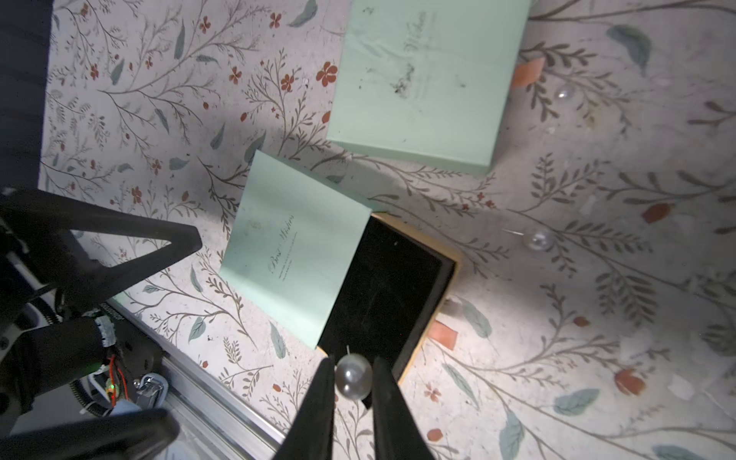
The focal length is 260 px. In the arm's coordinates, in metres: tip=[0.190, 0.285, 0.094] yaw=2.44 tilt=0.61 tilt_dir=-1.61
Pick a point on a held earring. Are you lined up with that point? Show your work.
Held earring: at (353, 378)
Spot straight below the gripper: (358, 372)
Gap right in the image ≈ 0.003 m
Gap up in the image ≈ 0.005 m (as if seen from straight overhead; perspective puts the point's pixel below the landing spot)
Image right, in the arm's axes = (cos(yaw), sin(yaw)) = (cos(2.44), sin(2.44)) = (-0.764, 0.645)
Image up, in the arm's axes = (-sin(yaw), cos(yaw)) = (-0.645, -0.764)
Move = gap right × image right + gap up × image up = 0.003 × (-0.764, 0.645) + 0.005 × (-0.645, -0.764) = (-0.006, -0.002) m
Goal = tip + move = (0.190, 0.285) + (-0.006, -0.002) = (0.184, 0.283) m
Distance to move = √((-0.006)² + (-0.002)²) = 0.006 m
Lined up (within 0.02 m)? 0.006 < 0.02, so yes
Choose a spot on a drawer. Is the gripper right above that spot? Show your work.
Drawer: at (386, 294)
Spot straight below the gripper: (358, 372)
Gap right in the image ≈ -0.004 m
Gap up in the image ≈ 0.016 m
Image right, in the arm's axes = (cos(yaw), sin(yaw)) = (cos(2.44), sin(2.44)) = (-0.764, 0.645)
Image up, in the arm's axes = (-sin(yaw), cos(yaw)) = (-0.645, -0.764)
Move = gap right × image right + gap up × image up = -0.004 × (-0.764, 0.645) + 0.016 × (-0.645, -0.764) = (-0.007, -0.015) m
Goal = tip + move = (0.190, 0.285) + (-0.007, -0.015) = (0.183, 0.270) m
Distance to move = √((-0.007)² + (-0.015)²) = 0.017 m
Lined up (within 0.02 m)? 0.017 < 0.02, so yes
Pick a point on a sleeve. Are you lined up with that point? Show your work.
Sleeve: at (294, 246)
Spot straight below the gripper: (358, 372)
Gap right in the image ≈ -0.066 m
Gap up in the image ≈ 0.039 m
Image right, in the arm's axes = (cos(yaw), sin(yaw)) = (cos(2.44), sin(2.44)) = (-0.764, 0.645)
Image up, in the arm's axes = (-sin(yaw), cos(yaw)) = (-0.645, -0.764)
Move = gap right × image right + gap up × image up = -0.066 × (-0.764, 0.645) + 0.039 × (-0.645, -0.764) = (0.025, -0.072) m
Goal = tip + move = (0.190, 0.285) + (0.025, -0.072) = (0.215, 0.213) m
Distance to move = √(0.025² + (-0.072)²) = 0.076 m
Lined up (within 0.02 m)? 0.076 ≥ 0.02, so no
